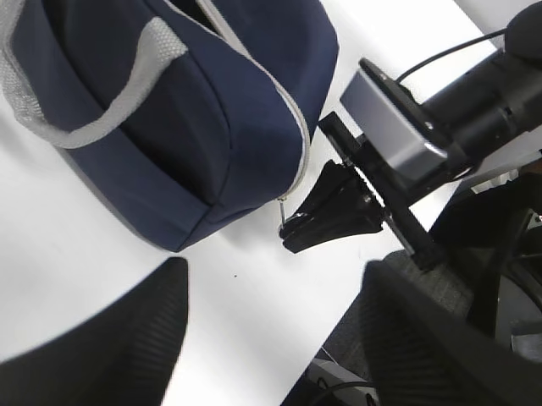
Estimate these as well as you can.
Input: What depth does the camera see the bag seen at (195, 127) at? In inches, please.
Output: approximately 8.0 inches
Input: What distance separates the spot at pixel (161, 101) from the spot at pixel (465, 163)? In inches, please.
Output: approximately 6.5 inches
